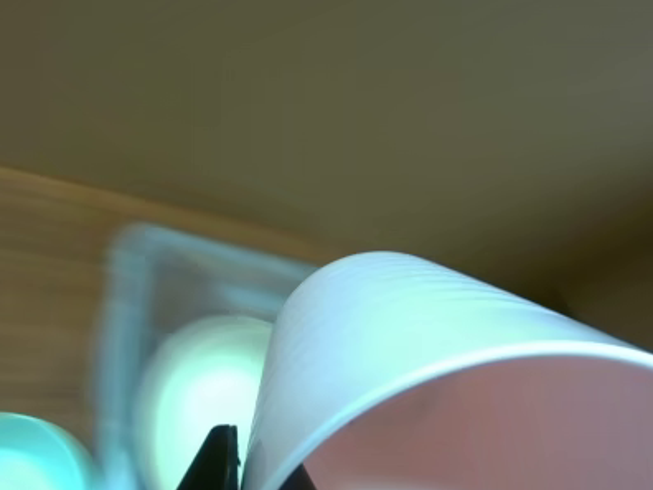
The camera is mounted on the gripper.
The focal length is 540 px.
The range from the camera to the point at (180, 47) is 42.3 cm.
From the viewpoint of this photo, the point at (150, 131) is 49.1 cm away.
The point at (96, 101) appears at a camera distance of 44.9 cm.
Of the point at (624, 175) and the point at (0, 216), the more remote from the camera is the point at (624, 175).
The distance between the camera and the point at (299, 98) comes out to 49.4 cm.
